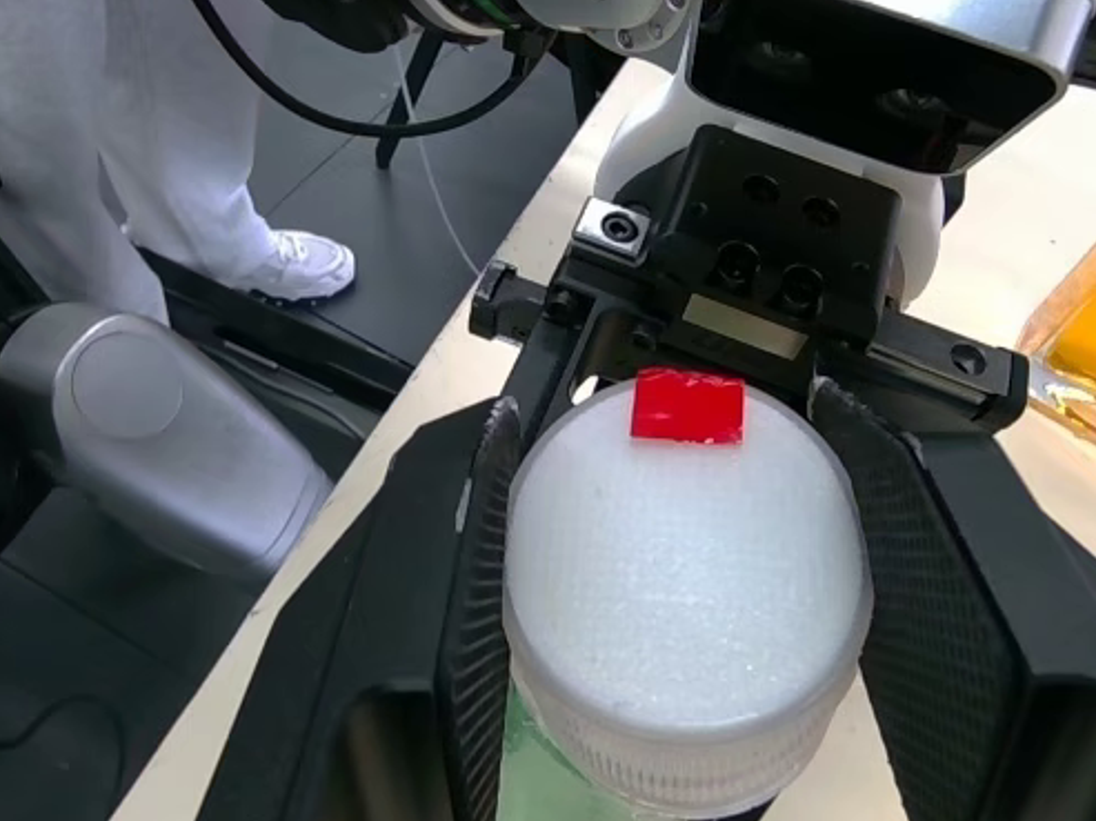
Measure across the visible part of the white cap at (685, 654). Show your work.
True span ≈ 3.7 cm
Edge pixels: (679, 817), (693, 446)
Span in pixels = √((693 − 679)² + (817 − 446)²) = 371 px
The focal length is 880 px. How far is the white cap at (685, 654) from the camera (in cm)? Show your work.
Distance from the camera = focal length × true span / span in pixels = 880 × 3.7 / 371 = 8.8 cm
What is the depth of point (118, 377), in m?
0.425
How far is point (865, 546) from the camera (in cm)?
8.7
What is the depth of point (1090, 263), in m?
0.343
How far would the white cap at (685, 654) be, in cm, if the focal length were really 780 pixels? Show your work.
Distance from the camera = focal length × true span / span in pixels = 780 × 3.7 / 371 = 7.8 cm
